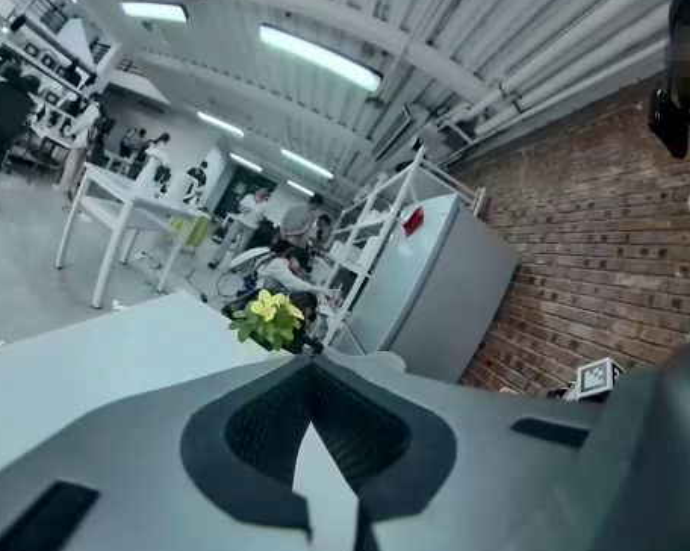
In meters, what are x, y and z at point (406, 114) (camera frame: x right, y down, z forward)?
(0.674, -1.598, 1.974)

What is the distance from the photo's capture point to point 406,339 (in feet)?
3.40

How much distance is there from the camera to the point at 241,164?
4115 millimetres

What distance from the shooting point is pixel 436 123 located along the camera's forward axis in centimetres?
194.3

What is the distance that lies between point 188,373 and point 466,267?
1125 mm

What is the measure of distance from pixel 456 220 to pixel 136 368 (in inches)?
46.16

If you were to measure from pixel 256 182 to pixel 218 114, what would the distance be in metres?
1.70

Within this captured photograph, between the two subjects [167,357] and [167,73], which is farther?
[167,73]

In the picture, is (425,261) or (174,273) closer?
(425,261)

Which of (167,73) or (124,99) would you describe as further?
(124,99)

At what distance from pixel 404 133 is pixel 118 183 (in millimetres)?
2708

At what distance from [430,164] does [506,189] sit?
604 millimetres

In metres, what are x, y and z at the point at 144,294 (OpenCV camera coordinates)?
(-1.569, 0.203, 1.413)

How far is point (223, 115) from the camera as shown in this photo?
3530 millimetres

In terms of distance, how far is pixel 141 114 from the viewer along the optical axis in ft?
10.36

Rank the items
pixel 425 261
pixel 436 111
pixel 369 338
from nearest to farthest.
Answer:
pixel 425 261 → pixel 369 338 → pixel 436 111

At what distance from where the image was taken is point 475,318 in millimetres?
1108

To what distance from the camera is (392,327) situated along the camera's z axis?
1024 millimetres

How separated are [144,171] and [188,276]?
5.125 ft

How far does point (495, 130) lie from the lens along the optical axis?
4.903 feet

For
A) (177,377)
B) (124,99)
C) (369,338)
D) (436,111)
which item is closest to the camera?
(177,377)

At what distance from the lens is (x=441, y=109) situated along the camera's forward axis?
6.569 ft

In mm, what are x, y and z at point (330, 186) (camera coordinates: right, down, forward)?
(-258, -1759, 4319)
